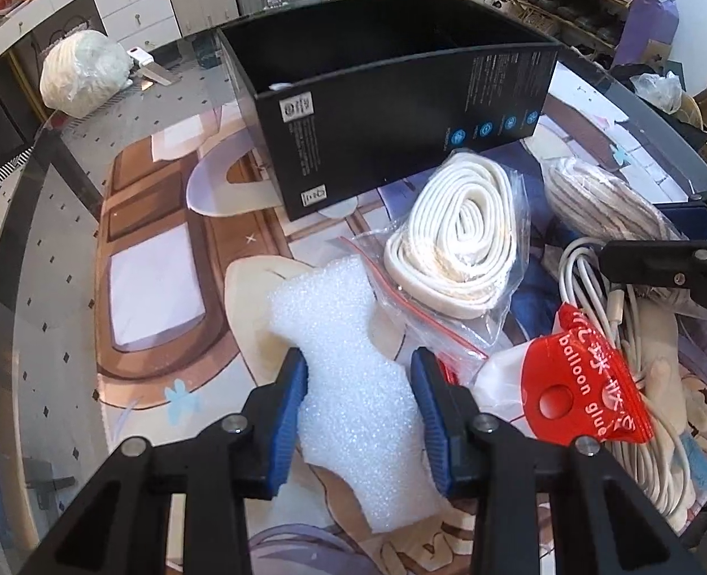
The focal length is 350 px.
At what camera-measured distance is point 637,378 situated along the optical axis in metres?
0.104

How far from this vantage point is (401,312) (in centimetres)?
13.9

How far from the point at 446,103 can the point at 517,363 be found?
122 mm

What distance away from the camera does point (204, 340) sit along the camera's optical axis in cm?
14.4

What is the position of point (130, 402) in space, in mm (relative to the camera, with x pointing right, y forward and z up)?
(-103, 130, -54)

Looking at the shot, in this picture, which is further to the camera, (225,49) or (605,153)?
(605,153)

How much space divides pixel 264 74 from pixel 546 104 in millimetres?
218

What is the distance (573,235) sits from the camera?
0.526 feet

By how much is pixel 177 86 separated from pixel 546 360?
1.232 feet

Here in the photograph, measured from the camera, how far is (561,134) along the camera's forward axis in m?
0.202

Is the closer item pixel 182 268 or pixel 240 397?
pixel 240 397

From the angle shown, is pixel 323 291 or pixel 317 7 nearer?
pixel 323 291

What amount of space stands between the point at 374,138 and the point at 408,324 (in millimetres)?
85

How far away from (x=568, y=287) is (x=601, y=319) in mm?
20

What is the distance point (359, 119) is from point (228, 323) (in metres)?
0.106

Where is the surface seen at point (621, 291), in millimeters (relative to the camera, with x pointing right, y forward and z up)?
(116, 118, -4)

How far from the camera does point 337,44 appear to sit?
197 millimetres

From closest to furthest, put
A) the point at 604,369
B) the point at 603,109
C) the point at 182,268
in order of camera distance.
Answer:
the point at 604,369
the point at 182,268
the point at 603,109

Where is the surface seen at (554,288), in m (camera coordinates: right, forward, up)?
(0.097, 0.147, -0.002)

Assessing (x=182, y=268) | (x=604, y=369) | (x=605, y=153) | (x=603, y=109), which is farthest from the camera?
(x=603, y=109)

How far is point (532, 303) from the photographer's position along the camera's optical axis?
14.4 centimetres

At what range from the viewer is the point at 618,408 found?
81mm

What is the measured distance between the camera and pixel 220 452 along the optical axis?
0.067 metres
